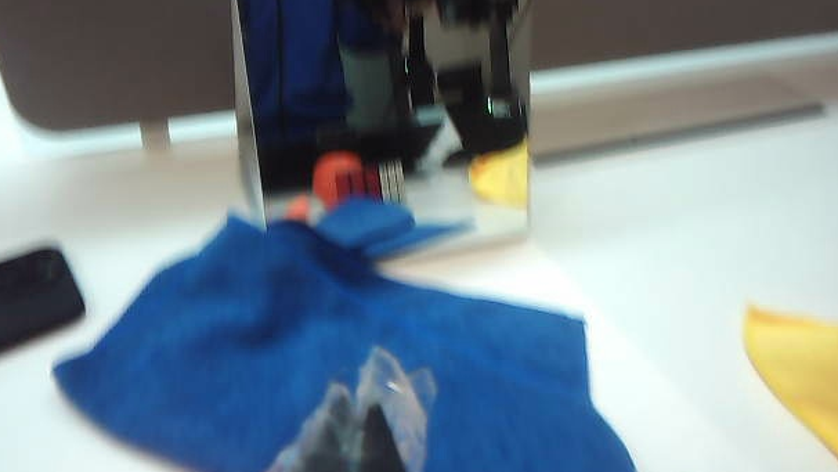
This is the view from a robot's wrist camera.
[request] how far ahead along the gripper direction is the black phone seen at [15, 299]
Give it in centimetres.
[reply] 24.1 cm
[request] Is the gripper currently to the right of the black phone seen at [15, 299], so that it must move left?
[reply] yes
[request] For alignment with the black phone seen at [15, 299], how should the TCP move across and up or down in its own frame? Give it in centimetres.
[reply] 24.5 cm to the left / 18.2 cm down
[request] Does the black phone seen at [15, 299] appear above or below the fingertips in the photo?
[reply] above
